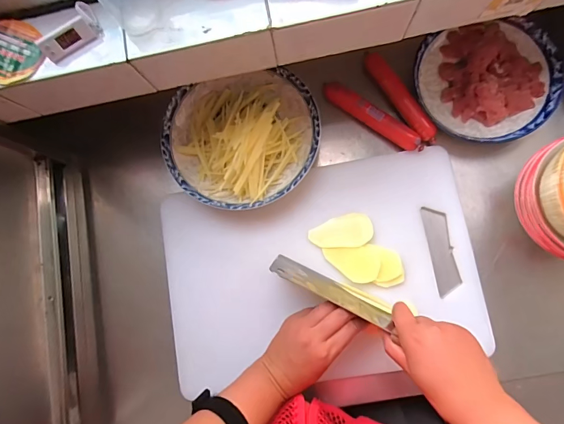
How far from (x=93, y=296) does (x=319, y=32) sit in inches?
21.60

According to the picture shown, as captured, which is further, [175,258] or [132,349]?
[132,349]

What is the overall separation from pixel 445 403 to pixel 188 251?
0.373m

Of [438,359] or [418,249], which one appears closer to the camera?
[438,359]

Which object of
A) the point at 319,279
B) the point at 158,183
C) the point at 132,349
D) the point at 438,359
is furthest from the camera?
the point at 158,183

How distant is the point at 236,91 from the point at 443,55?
0.311 m

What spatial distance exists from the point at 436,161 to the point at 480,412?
320 millimetres

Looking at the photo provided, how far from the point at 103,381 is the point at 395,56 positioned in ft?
2.164

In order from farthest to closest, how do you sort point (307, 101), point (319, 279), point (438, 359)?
point (307, 101) > point (319, 279) > point (438, 359)

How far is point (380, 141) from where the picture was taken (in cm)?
54.8

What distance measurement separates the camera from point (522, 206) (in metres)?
0.460

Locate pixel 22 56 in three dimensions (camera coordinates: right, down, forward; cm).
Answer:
(-27.6, -16.5, 39.5)

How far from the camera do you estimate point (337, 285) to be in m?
0.491

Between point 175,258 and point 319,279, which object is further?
point 175,258

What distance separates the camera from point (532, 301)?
0.509 metres

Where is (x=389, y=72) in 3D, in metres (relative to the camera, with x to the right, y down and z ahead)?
(0.157, -0.204, 0.542)

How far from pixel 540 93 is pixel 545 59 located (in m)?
0.048

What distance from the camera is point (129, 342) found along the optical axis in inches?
24.89

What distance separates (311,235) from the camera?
536 mm

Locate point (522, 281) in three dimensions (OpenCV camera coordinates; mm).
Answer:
(332, 96, 514)

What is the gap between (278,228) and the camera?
55.9cm

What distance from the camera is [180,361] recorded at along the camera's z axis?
52.7 cm

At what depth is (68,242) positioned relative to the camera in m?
0.548
